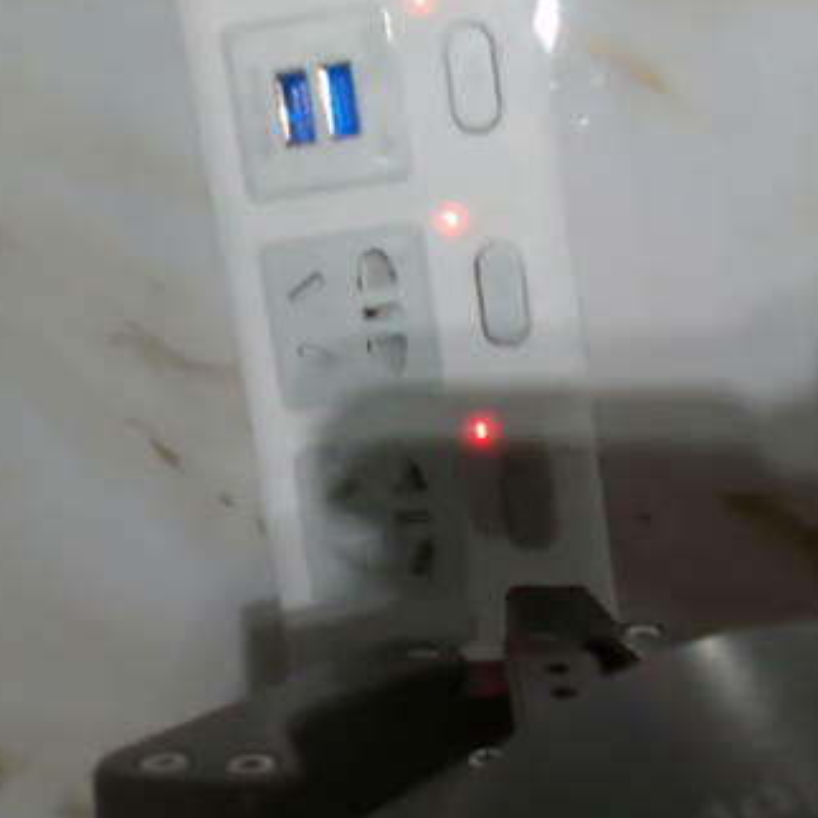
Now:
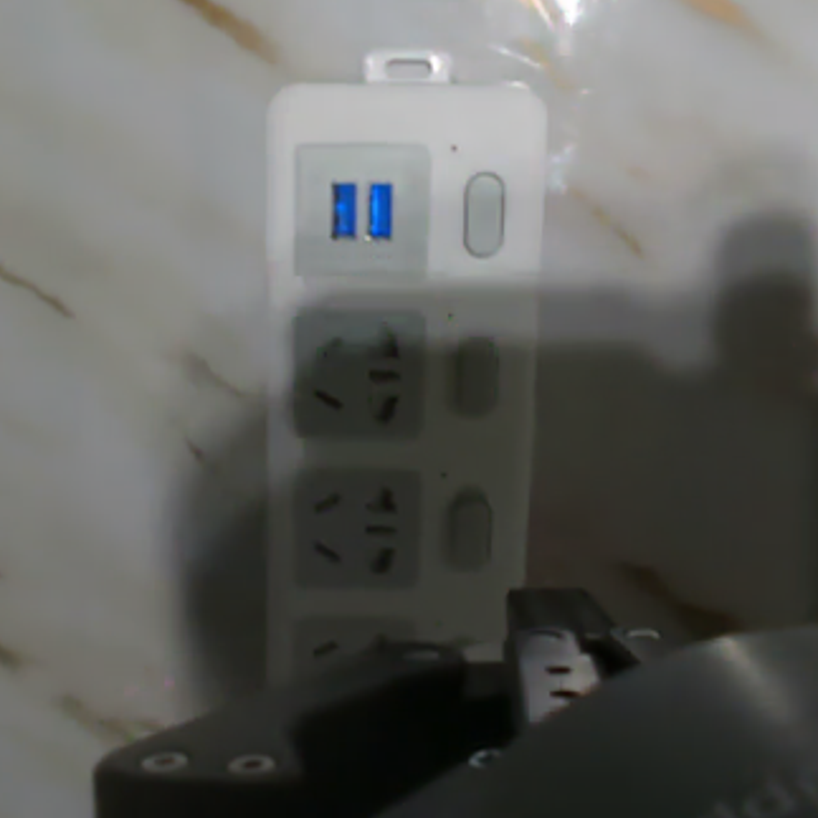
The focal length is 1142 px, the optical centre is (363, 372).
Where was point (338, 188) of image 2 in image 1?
[283, 80]
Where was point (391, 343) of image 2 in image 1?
[384, 265]
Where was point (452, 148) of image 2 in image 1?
[416, 0]
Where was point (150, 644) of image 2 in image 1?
[156, 718]
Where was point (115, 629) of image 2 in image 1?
[109, 706]
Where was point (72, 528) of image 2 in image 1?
[34, 587]
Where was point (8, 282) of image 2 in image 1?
out of view
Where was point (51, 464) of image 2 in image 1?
out of view
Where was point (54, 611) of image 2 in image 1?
[31, 696]
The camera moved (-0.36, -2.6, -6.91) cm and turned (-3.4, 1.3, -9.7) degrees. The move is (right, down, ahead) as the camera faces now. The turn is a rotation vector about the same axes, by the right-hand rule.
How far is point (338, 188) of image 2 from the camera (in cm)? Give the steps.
Match in image 1: (283, 80)
Lens distortion: small
Corrected for the turn = (283, 80) rotated by (3.4, -1.3, 9.7) degrees = (313, -5)
Shift in y = -5 - 188 = -193 px
Pixels from centre = -5 - 372 = -377 px
Depth = (focal length · move down - pixels from centre · move ahead) / shift = (1142 · (-2.6) - (-377) · (-6.91)) / (-193) = (-2969.2 - 2605.07) / (-193) = -5574.27 / (-193) = 28.9 cm
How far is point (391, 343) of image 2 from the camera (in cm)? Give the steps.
Match in image 1: (384, 265)
Lens distortion: small
Corrected for the turn = (384, 265) rotated by (3.4, -1.3, 9.7) degrees = (382, 199)
Shift in y = 199 - 343 = -144 px
Pixels from centre = 199 - 372 = -173 px
Depth = (focal length · move down - pixels from centre · move ahead) / shift = (1142 · (-2.6) - (-173) · (-6.91)) / (-144) = (-2969.2 - 1195.43) / (-144) = -4164.63 / (-144) = 28.9 cm
